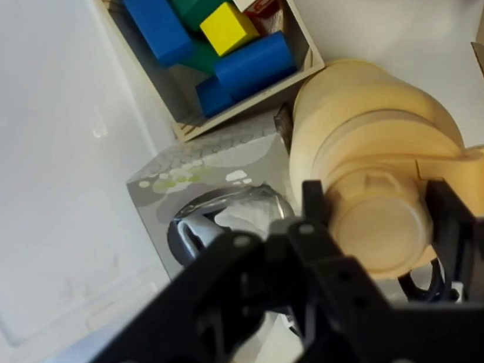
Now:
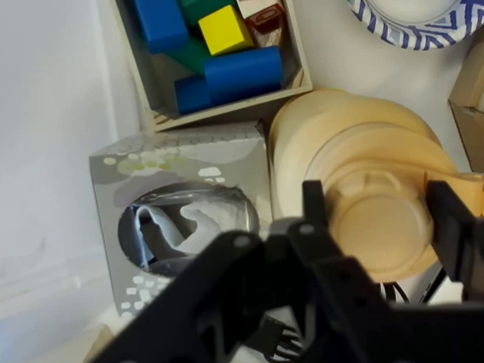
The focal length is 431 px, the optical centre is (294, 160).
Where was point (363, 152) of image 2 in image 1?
[357, 147]
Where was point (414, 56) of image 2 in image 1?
[429, 0]
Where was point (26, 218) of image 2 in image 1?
[95, 241]
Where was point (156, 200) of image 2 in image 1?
[194, 211]
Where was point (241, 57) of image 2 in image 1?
[247, 52]
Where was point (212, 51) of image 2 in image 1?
[220, 52]
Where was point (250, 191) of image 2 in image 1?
[278, 185]
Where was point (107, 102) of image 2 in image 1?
[138, 121]
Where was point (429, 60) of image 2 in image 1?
[447, 0]
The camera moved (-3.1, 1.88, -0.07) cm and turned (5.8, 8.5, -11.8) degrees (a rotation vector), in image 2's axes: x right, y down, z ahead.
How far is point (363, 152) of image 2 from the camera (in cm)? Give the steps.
Same point in image 1: (357, 147)
Lens distortion: small
With the camera's turn undone = (357, 147) rotated by (-5.8, -8.5, 11.8) degrees = (290, 197)
Shift in x = 290 - 363 = -73 px
Pixels from centre = 290 - 294 = -4 px
Depth = (focal length * move right - pixels from centre * move ahead) / shift = (431 * (-3.1) - (-4) * (-0.07)) / (-73) = (-1336.1 - 0.28) / (-73) = -1336.38 / (-73) = 18.3 cm
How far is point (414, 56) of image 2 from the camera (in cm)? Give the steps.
Same point in image 1: (429, 0)
Lens distortion: small
With the camera's turn undone = (429, 0) rotated by (-5.8, -8.5, 11.8) degrees = (382, 75)
Shift in x = 382 - 414 = -32 px
Pixels from centre = 382 - 294 = 88 px
Depth = (focal length * move right - pixels from centre * move ahead) / shift = (431 * (-3.1) - 88 * (-0.07)) / (-32) = (-1336.1 - (-6.16)) / (-32) = -1329.94 / (-32) = 41.6 cm
